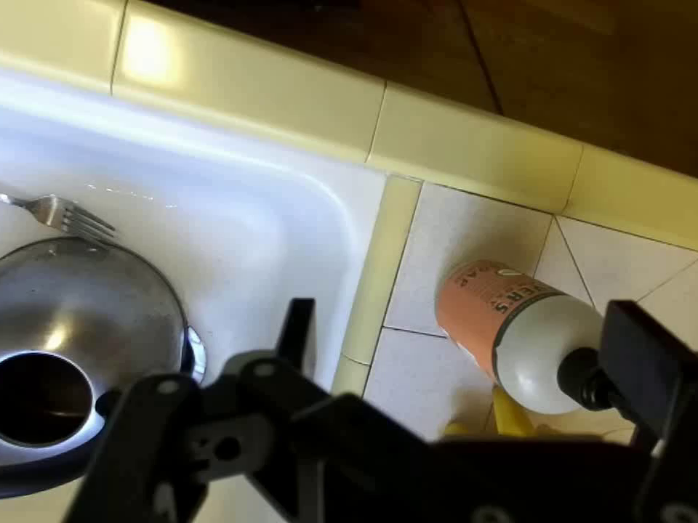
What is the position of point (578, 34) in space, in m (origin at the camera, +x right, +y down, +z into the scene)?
(0.609, -0.603, 1.411)

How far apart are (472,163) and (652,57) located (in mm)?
1428

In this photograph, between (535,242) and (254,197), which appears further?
(254,197)

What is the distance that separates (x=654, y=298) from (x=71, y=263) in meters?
0.467

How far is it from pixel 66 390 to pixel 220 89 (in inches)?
10.42

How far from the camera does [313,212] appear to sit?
44.7 centimetres

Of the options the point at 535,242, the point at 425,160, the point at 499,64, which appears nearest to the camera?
the point at 425,160

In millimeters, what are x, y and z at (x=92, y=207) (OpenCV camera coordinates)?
(-229, -48, 480)

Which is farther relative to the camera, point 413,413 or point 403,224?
point 413,413

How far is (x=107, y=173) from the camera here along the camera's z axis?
47.6 centimetres

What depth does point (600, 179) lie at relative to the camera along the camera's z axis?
1.281ft

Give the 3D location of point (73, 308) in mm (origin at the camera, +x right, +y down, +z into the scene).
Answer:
(-209, 36, 407)

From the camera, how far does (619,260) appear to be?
41.4 cm

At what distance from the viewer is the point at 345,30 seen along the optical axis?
4.154 feet

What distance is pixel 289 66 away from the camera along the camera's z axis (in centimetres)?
33.3

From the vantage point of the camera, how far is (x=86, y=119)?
0.351 m

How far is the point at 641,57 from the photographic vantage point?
4.813 feet

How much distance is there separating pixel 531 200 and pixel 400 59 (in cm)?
103.4

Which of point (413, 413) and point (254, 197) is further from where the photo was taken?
point (254, 197)

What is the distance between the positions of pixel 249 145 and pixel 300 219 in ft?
0.450

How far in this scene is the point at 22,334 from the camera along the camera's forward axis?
39.0 cm

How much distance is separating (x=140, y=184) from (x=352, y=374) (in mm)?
258

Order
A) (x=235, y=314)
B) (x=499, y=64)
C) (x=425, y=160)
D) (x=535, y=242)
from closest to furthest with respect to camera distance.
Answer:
(x=425, y=160) < (x=535, y=242) < (x=235, y=314) < (x=499, y=64)
